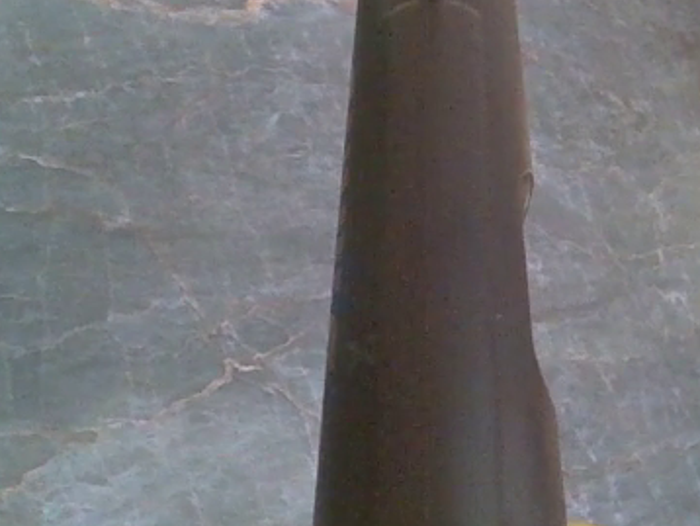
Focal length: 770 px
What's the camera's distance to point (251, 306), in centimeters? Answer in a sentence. From the lens, point (251, 306) is about 30.8 centimeters away.
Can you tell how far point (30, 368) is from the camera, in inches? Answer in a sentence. In this image, the depth of point (30, 368) is roughly 10.0 inches.
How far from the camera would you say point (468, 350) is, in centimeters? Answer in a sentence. The estimated depth of point (468, 350) from the camera is 6.6 centimeters.
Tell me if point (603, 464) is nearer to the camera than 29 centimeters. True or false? False.
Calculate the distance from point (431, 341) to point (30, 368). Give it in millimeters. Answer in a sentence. The real-world distance between point (431, 341) and point (30, 368) is approximately 219 millimeters.
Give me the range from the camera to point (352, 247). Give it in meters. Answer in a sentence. The camera sees point (352, 247) at a depth of 0.076 meters.
